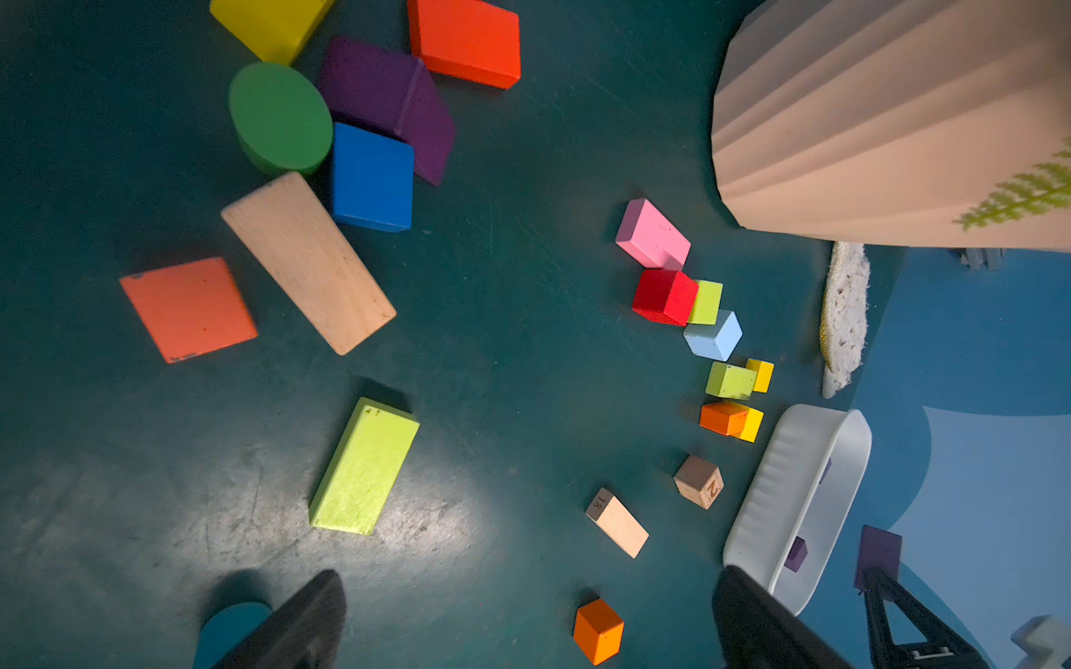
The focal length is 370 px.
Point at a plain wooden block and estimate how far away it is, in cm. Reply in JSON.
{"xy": [280, 221], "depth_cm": 13.4}
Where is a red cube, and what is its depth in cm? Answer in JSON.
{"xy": [667, 291], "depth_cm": 25.7}
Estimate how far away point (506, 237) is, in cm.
21.4
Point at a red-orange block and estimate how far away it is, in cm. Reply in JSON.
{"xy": [187, 298], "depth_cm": 13.5}
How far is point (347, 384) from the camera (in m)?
0.18
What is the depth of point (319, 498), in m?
0.18
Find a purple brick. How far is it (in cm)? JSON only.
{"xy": [377, 87], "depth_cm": 14.9}
